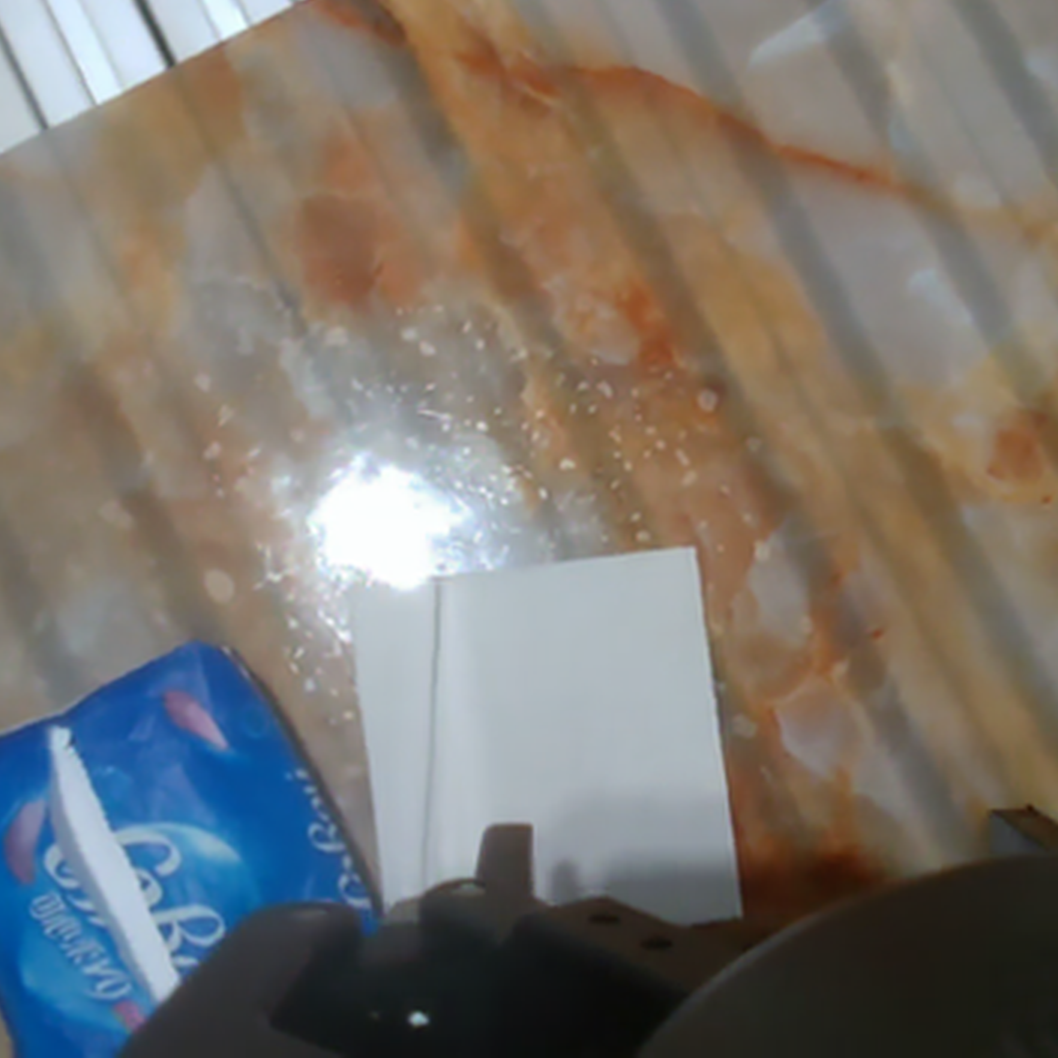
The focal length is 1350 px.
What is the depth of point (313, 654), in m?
0.425
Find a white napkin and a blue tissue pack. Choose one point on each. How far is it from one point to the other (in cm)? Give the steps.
White napkin: pixel (531, 669), depth: about 42.6 cm
Blue tissue pack: pixel (205, 786), depth: about 36.6 cm
Difference across the image: about 9.2 cm
Depth difference = 42.6 - 36.6 = 6.0 cm
Straight-line distance = sqrt(difference across the image^2 + depth difference^2) = sqrt(9.2^2 + 6.0^2) = 11.0 cm
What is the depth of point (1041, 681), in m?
0.431
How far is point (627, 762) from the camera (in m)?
0.423
